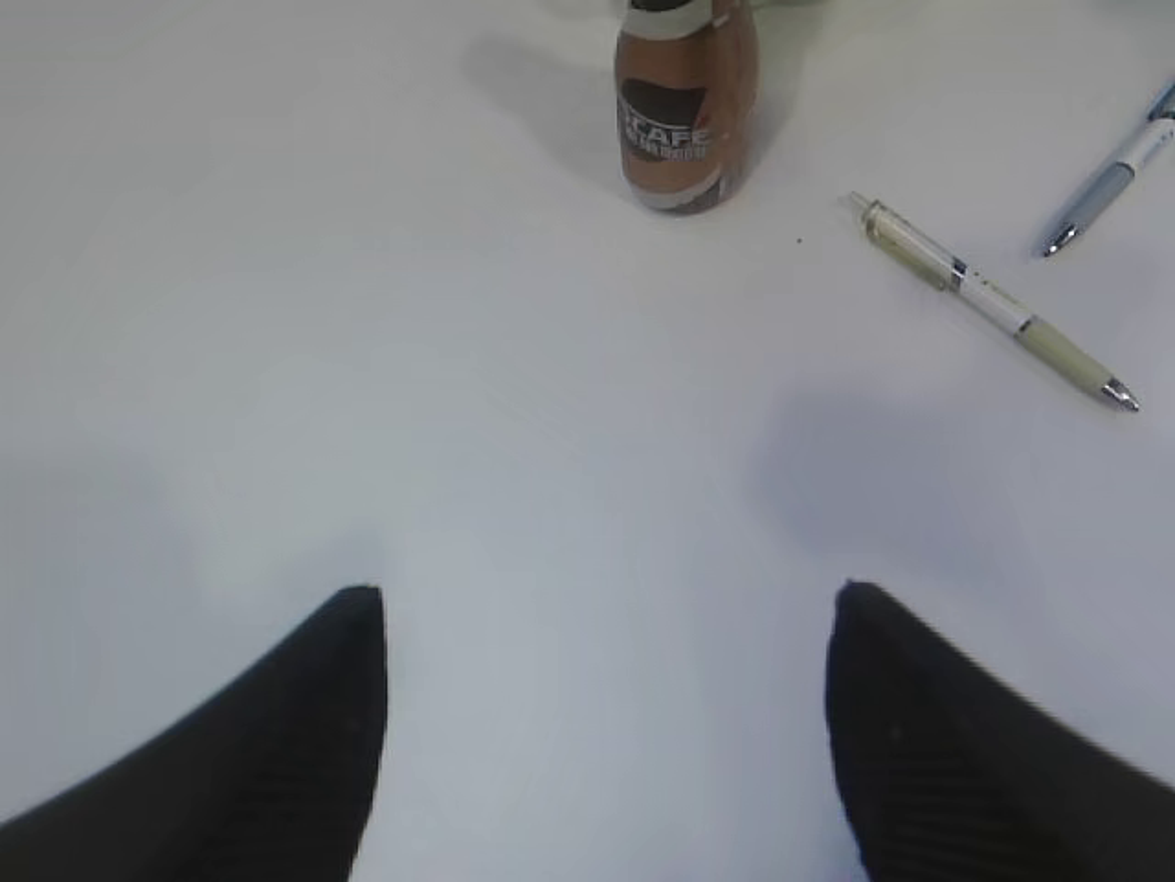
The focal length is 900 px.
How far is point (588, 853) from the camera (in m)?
0.340
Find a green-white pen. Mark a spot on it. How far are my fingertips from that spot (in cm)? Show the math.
Where the fingertips would meet: at (605, 649), depth ≈ 12.0 cm
Green-white pen: at (887, 228), depth ≈ 40.4 cm
Ahead = object depth − fingertip depth = 40.4 − 12.0 = 28.4 cm
Right of the fingertips ≈ 13.1 cm
Down from the fingertips ≈ -11.3 cm
Straight-line distance = √(ahead² + right² + down²) = √(28.4² + 13.1² + (-11.3)²) = 33.3 cm
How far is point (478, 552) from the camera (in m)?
0.382
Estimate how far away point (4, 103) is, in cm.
48.5
